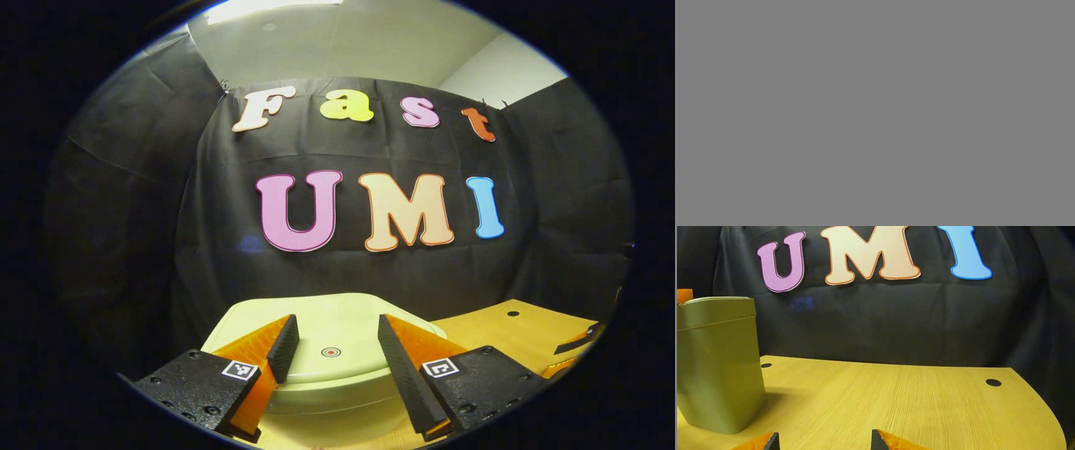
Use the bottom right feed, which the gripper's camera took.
From where the picture was taken, the point at x=678, y=345 is about 179 millimeters away.
Between the point at x=810, y=383 and the point at x=832, y=247, the nearer to the camera turns out to be the point at x=810, y=383.
The camera sees the point at x=739, y=261 at a depth of 746 millimeters.
In camera coordinates, the point at x=837, y=302 has a depth of 740 millimeters.
The distance from the camera to the point at x=852, y=319 is 744 millimeters.
The point at x=898, y=311 sits 703 millimeters from the camera.
